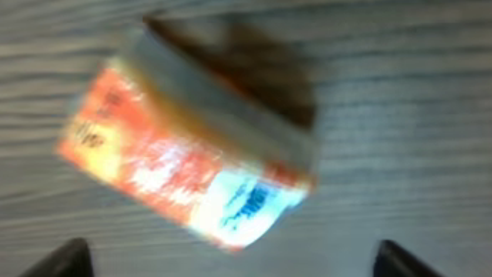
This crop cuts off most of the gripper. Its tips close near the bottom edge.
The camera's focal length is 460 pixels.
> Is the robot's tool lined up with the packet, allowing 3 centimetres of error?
Yep.
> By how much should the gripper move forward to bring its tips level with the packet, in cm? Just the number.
4.9
